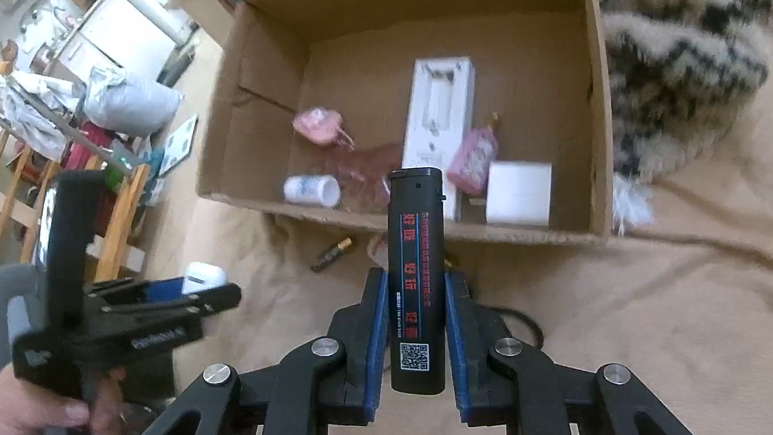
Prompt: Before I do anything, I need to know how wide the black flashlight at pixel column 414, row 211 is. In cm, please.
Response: 1.7

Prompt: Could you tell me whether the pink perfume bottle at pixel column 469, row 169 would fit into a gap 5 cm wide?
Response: yes

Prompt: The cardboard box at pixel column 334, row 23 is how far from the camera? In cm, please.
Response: 30.6

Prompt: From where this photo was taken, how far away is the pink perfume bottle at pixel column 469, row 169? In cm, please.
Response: 22.8

